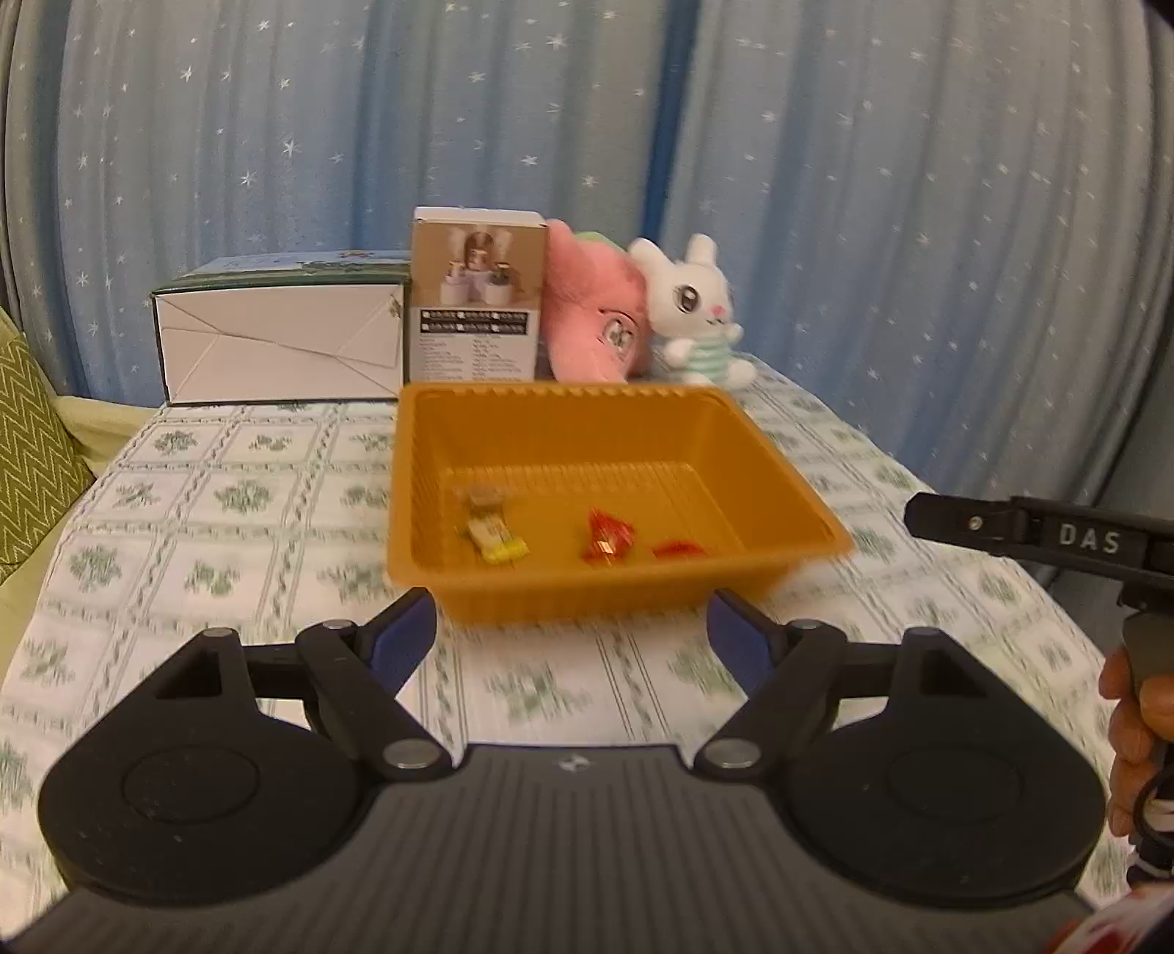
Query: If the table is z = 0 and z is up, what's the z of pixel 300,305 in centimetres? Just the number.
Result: 9.8
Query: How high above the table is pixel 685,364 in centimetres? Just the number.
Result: 4.5
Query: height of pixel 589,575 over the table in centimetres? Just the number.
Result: 6.1
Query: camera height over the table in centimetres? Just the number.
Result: 24.1
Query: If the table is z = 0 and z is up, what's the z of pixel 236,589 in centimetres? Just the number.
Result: 0.0
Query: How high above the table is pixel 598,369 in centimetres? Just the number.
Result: 4.3
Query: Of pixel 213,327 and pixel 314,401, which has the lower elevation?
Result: pixel 314,401
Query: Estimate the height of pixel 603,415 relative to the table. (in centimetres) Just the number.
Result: 4.7
